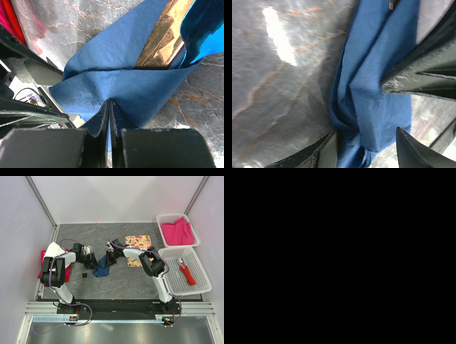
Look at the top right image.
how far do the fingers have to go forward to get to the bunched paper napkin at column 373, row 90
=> 36 millimeters
